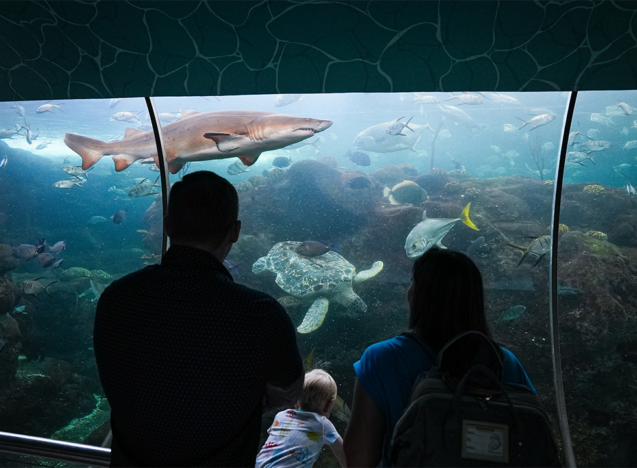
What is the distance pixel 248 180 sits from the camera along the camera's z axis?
8727 mm

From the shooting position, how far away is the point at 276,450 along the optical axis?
1.59 m

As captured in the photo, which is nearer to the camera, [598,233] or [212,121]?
[212,121]

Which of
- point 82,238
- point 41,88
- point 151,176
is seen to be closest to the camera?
point 41,88

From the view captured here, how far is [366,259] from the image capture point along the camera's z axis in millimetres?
7098

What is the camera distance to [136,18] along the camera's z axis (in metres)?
2.03

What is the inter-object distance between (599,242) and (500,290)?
1622 mm

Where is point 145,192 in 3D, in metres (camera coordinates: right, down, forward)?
(-2.23, -0.54, 5.42)

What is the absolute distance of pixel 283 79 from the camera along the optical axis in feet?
7.12

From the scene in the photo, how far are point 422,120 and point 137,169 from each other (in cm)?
1228

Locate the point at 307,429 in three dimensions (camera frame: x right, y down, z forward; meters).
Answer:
(-0.04, 0.75, 1.61)

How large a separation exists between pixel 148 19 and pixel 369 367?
1.93 meters

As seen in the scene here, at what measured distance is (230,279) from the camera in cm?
101

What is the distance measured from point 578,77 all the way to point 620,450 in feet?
16.1

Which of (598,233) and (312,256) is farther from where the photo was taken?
(598,233)

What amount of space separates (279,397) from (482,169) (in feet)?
63.7

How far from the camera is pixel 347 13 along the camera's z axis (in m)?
1.94

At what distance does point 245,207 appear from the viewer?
8281 mm

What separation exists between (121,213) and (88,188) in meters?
17.2

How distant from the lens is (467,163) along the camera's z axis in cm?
1925

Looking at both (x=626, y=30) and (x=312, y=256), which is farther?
(x=312, y=256)

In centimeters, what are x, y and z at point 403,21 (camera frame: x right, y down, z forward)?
(40, -99, 195)

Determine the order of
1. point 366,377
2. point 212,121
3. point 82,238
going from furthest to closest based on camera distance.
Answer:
point 82,238, point 212,121, point 366,377
